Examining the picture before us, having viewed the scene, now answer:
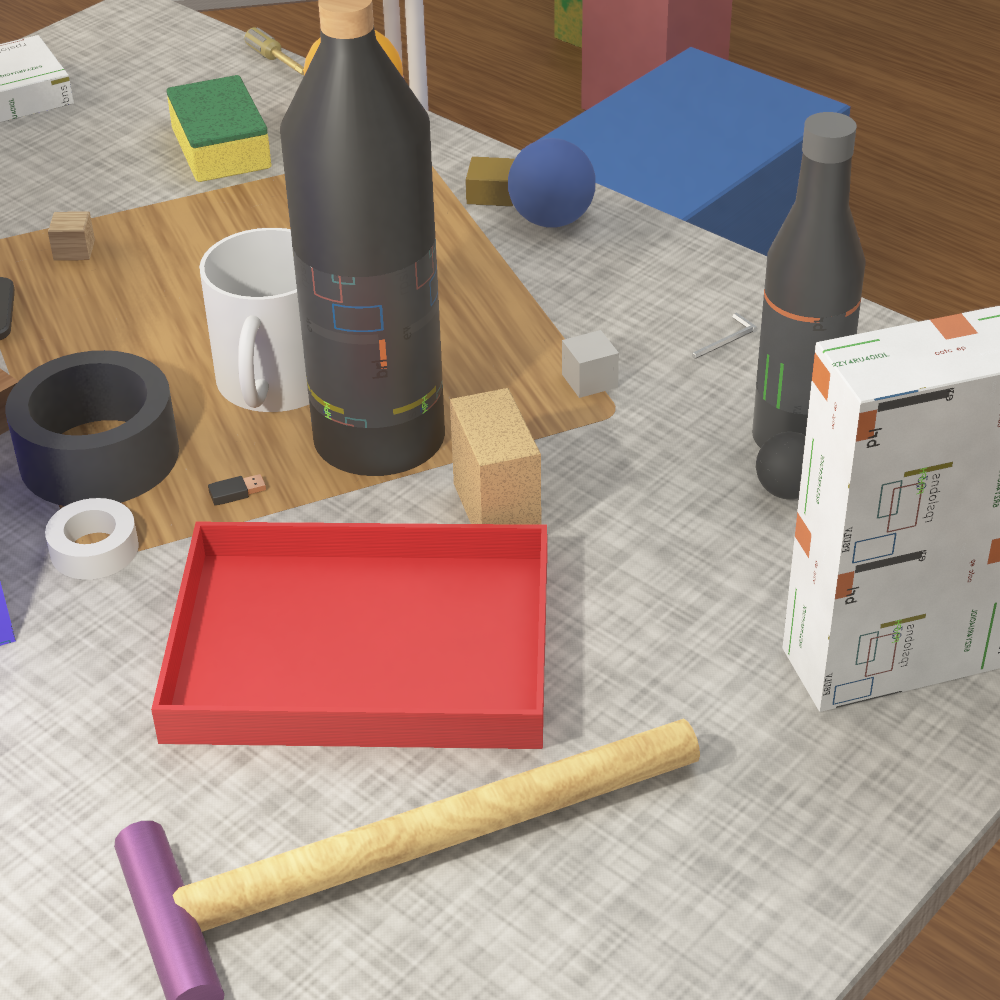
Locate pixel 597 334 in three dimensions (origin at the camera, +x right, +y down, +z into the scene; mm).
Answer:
(67, -113, 1296)

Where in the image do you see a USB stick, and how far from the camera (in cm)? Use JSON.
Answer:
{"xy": [235, 489], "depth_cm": 121.4}

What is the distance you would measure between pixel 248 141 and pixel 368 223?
0.432 m

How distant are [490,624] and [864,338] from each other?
29.3cm

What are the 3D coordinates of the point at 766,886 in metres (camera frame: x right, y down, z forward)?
(0.137, 0.199, 0.978)

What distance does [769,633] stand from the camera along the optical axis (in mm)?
1117

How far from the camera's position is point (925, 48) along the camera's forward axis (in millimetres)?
3625

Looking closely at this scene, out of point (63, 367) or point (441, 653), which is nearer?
point (441, 653)

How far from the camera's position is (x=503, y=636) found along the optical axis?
1.115 m

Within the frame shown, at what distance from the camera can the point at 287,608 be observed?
1136 millimetres

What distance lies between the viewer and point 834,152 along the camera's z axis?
43.36 inches

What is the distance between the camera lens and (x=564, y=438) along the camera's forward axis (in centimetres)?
125.8

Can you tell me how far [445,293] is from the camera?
138.8cm

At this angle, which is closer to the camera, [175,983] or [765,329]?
[175,983]

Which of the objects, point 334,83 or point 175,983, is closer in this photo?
point 175,983

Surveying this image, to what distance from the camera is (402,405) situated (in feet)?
3.938

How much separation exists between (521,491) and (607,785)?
21.5 centimetres

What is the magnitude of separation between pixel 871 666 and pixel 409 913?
29.2 centimetres
